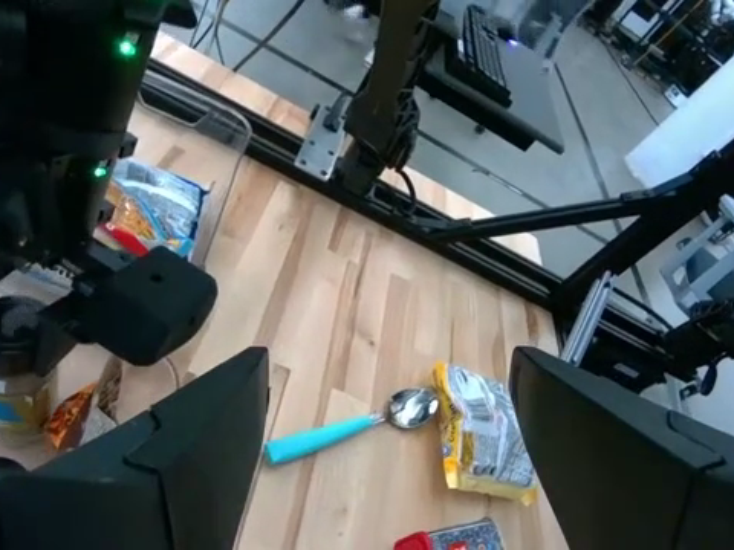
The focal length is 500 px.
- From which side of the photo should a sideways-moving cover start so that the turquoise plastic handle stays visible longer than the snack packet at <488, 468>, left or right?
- Right.
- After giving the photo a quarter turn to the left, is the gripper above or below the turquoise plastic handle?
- Above.
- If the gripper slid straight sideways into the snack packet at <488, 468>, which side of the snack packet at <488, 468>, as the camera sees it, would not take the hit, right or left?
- Right.
